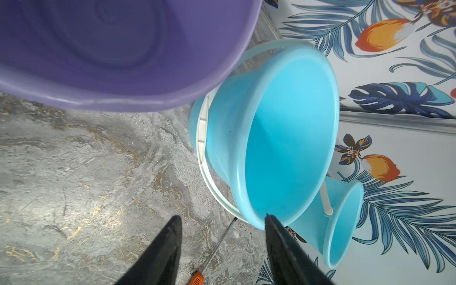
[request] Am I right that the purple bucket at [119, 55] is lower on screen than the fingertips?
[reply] No
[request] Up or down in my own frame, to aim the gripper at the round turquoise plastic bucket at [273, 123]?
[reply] Down
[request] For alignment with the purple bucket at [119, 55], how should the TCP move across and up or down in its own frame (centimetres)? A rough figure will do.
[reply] Left 15 cm / up 8 cm
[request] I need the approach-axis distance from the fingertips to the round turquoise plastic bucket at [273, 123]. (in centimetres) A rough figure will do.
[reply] 24 cm
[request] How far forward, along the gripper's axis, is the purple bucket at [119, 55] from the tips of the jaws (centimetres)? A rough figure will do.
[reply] 18 cm
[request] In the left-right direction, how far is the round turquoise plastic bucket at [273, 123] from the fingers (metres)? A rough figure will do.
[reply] Right 0.09 m
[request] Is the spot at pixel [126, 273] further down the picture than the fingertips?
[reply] Yes
